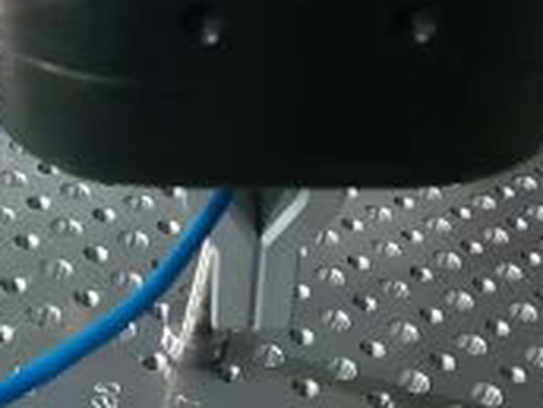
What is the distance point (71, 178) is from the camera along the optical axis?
0.299 meters

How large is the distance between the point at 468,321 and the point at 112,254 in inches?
4.19

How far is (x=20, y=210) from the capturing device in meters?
0.279

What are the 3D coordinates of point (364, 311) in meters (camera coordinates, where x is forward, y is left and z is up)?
(0.279, -0.027, -0.031)

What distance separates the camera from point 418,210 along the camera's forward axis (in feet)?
1.090

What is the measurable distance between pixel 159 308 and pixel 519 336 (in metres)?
0.107

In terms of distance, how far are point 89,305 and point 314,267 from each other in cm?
7.2

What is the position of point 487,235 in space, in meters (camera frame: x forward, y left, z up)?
(0.334, -0.073, -0.011)

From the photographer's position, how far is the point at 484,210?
34.3 centimetres

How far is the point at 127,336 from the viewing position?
24.6cm

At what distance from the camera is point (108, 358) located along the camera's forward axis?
23.7 cm

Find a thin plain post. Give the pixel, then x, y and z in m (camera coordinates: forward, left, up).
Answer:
[187, 314], at (0.243, 0.021, -0.028)

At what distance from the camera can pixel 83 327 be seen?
0.800 ft

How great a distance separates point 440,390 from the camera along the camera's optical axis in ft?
0.848

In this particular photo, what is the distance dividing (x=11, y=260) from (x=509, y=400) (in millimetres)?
140
